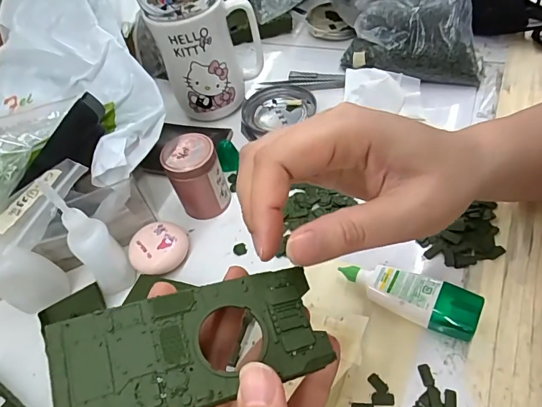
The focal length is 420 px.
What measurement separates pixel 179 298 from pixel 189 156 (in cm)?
19.3

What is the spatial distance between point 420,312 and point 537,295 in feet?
0.300

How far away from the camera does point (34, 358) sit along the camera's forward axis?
1.061 ft

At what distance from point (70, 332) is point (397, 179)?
14.7 centimetres

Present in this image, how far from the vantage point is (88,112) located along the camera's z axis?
32.0cm

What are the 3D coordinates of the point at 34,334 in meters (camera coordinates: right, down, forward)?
(-0.187, 0.104, 0.336)

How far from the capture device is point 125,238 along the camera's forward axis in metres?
0.370

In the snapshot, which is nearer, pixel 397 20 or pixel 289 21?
pixel 397 20

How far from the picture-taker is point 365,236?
0.174 metres

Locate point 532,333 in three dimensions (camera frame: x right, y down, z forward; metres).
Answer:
(0.178, 0.088, 0.274)

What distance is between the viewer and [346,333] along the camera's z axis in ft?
0.855

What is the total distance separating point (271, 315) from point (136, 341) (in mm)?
54

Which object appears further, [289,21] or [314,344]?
[289,21]

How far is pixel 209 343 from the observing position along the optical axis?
183mm

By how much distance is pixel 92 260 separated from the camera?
319 mm

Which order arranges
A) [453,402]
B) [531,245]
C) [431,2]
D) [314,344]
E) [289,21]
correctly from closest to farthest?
1. [314,344]
2. [453,402]
3. [531,245]
4. [431,2]
5. [289,21]

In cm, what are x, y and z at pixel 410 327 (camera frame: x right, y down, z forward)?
(10.0, 8.8, 29.0)

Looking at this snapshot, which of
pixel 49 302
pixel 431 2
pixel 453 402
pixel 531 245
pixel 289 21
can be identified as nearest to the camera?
pixel 453 402

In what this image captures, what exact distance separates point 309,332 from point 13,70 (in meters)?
0.372

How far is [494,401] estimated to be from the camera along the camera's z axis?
25.1 cm

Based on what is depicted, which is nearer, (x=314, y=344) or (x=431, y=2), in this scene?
(x=314, y=344)

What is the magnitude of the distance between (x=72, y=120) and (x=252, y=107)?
0.207 m

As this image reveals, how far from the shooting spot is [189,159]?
34.0 centimetres
